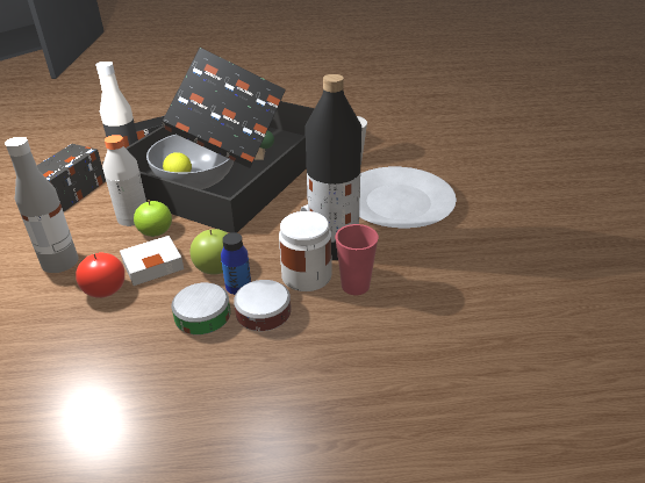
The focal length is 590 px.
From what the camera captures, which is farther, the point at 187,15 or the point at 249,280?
the point at 187,15

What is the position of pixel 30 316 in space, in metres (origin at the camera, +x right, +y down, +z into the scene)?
(-0.448, 0.115, 0.917)

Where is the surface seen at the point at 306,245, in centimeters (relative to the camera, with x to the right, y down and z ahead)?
(-2.5, 0.6, 89.0)

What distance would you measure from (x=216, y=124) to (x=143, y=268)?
324mm

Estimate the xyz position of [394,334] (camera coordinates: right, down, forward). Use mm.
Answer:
(107, 139, 872)

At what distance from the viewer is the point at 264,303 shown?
87.9 centimetres

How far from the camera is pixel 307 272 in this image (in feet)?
3.011

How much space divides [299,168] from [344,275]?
0.382 meters

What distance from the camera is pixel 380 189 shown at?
3.881ft

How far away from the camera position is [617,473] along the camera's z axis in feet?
2.259

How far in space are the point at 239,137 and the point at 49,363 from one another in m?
0.523

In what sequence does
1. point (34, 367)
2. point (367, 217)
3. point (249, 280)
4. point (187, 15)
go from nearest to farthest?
point (34, 367), point (249, 280), point (367, 217), point (187, 15)

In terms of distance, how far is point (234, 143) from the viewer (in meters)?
1.125

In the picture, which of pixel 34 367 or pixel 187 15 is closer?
pixel 34 367

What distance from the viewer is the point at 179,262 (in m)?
0.988

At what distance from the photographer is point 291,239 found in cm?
89.0

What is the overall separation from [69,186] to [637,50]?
1.708 meters

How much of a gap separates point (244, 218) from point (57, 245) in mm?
316

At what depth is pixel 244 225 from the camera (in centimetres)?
109.7

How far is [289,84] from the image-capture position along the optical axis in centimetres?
163.2

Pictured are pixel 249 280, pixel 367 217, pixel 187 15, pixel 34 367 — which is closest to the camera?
pixel 34 367

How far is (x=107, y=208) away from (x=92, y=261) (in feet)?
0.860
